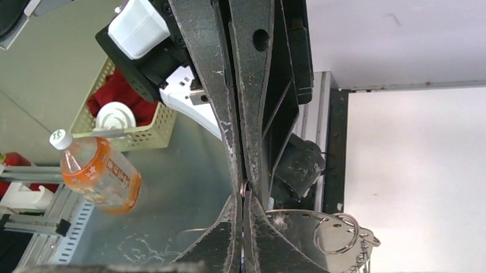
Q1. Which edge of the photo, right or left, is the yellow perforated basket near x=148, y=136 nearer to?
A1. left

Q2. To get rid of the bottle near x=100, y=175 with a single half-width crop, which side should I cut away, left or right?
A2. left

